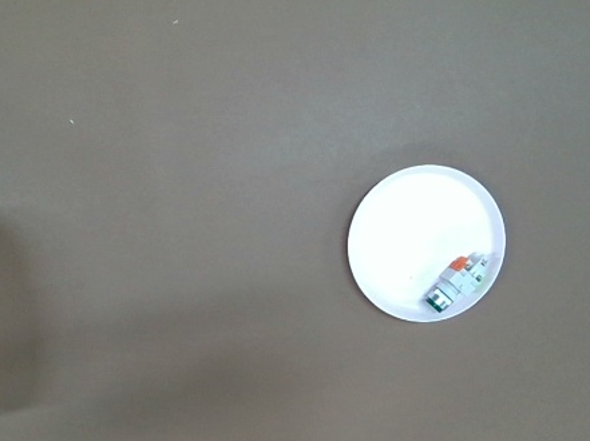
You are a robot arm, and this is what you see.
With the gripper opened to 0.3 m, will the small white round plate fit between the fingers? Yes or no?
Yes
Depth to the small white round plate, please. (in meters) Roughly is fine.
0.62 m
